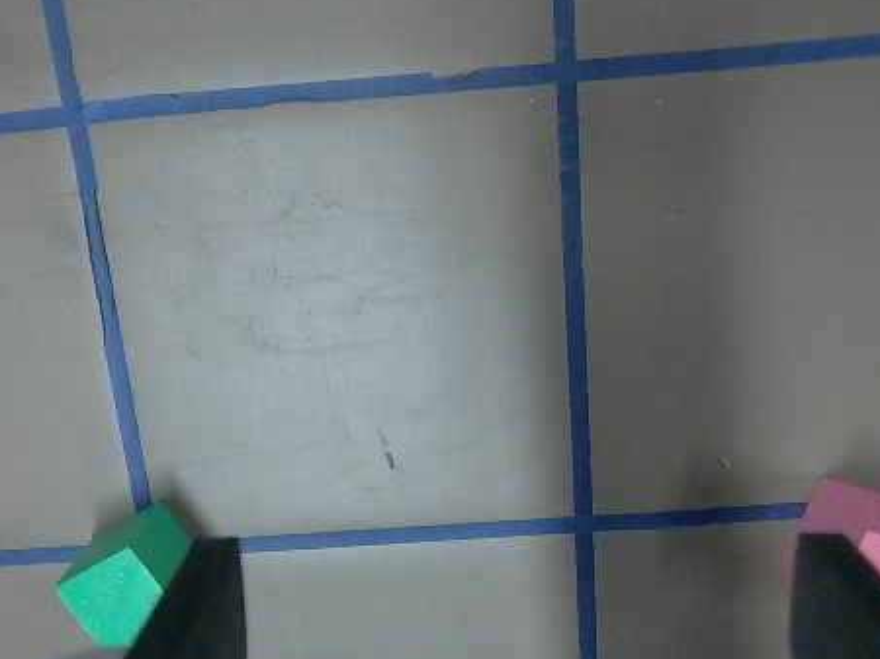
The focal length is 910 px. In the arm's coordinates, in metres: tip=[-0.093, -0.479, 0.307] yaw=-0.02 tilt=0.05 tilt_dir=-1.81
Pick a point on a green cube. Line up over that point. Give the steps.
Green cube: at (112, 585)
Going straight down, the gripper lands at: (493, 251)
Offset right in the picture ≈ -0.191 m
Offset up in the picture ≈ -0.156 m
Picture right, in the arm's axes = (cos(yaw), sin(yaw)) = (cos(-0.02), sin(-0.02)) = (1.000, -0.020)
Picture up, in the arm's axes = (-sin(yaw), cos(yaw)) = (0.020, 1.000)
Move = offset right · picture right + offset up · picture up = -0.191 · (1.000, -0.020) + (-0.156) · (0.020, 1.000) = (-0.194, -0.152) m
Target = tip + move = (-0.093, -0.479) + (-0.194, -0.152) = (-0.287, -0.631) m
Length of the move = √((-0.194)² + (-0.152)²) = 0.246 m
Already lined up (within 0.02 m)? 0.246 ≥ 0.02, so no
